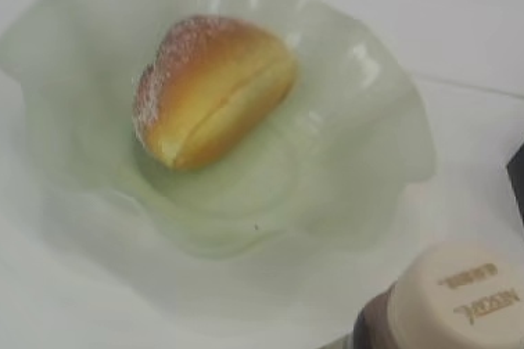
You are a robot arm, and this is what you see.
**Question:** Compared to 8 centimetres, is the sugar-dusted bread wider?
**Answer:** no

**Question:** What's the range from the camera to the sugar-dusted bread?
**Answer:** 33.5 centimetres

